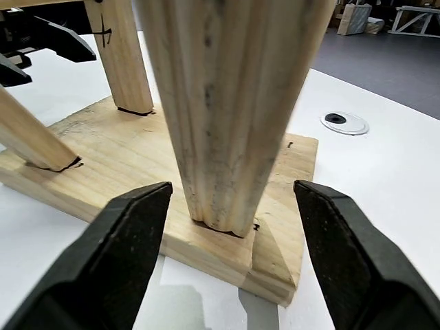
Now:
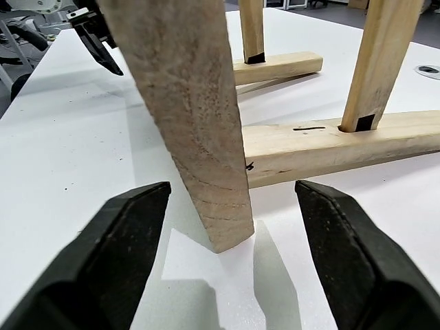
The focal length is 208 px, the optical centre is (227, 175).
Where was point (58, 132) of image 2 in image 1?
out of view
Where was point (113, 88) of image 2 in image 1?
out of view
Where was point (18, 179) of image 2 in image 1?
out of view
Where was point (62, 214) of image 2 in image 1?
out of view
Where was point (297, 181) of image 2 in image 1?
on the gripper
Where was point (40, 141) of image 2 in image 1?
out of view
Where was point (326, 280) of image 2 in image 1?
on the gripper
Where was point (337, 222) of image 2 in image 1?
on the gripper
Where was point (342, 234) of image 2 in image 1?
on the gripper
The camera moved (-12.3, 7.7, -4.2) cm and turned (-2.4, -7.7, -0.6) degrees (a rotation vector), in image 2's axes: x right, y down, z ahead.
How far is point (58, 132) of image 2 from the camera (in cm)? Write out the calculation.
In image 1: out of view, so can't triangulate
Estimated depth ~ 23.5 cm
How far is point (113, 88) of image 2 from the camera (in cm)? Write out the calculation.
In image 1: out of view, so can't triangulate
Estimated depth ~ 31.5 cm
